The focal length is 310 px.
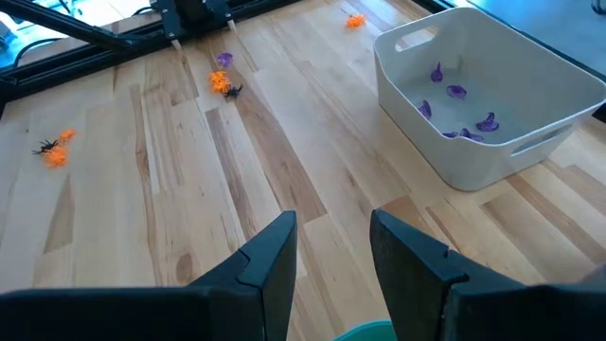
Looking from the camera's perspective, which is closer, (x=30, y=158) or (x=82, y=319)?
(x=82, y=319)

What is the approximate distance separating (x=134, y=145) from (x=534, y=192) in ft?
1.575

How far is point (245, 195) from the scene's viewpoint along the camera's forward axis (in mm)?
346

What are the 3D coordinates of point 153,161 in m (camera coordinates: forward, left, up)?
(0.398, 0.201, 0.011)

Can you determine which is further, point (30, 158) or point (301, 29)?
point (301, 29)

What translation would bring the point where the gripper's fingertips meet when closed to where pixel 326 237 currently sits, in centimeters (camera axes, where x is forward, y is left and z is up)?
(19.4, -0.7, -4.7)

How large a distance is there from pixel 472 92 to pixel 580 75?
0.117 metres

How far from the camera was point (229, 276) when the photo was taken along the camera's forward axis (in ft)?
0.202

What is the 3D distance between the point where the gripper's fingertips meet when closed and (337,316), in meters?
0.185

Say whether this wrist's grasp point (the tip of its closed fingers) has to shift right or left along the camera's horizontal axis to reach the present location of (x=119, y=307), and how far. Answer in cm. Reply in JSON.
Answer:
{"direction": "left", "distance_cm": 3.2}

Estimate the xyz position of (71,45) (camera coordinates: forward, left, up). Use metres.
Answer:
(0.612, 0.477, 0.250)

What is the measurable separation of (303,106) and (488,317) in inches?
15.38

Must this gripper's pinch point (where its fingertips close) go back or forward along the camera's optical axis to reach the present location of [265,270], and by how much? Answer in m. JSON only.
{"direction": "back", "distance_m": 0.045}

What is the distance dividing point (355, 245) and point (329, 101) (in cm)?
20.8

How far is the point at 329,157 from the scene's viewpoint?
1.188 ft

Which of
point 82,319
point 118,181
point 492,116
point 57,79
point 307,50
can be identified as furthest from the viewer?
point 57,79

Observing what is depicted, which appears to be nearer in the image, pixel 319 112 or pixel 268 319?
pixel 268 319

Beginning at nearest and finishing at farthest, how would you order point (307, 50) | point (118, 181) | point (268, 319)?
1. point (268, 319)
2. point (118, 181)
3. point (307, 50)

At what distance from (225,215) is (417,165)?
0.711 ft

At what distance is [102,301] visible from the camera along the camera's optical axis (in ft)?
0.113

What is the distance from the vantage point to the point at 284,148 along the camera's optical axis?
1.249 ft

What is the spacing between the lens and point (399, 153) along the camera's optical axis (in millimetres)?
351

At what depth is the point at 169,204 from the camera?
1.161ft

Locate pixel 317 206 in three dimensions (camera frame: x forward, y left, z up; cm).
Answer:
(32.6, -1.0, -3.8)

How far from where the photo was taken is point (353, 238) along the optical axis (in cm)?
30.0

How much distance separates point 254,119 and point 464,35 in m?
0.289

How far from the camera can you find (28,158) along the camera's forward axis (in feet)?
1.419
